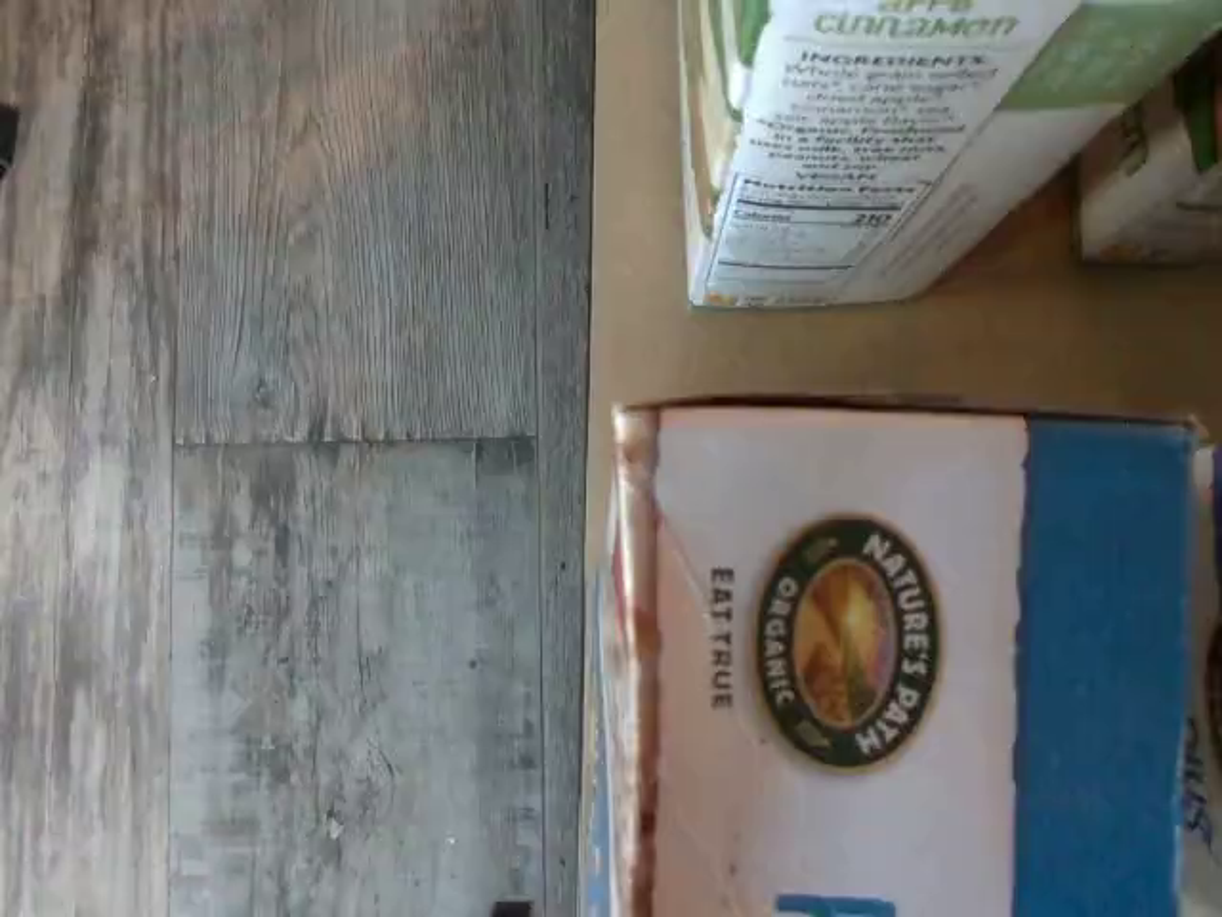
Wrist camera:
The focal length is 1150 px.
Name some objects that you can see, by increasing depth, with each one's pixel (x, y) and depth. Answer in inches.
blue and white box: [852, 660], 5.3 in
green and white box: [835, 151], 7.7 in
green and white box: [1152, 180], 11.0 in

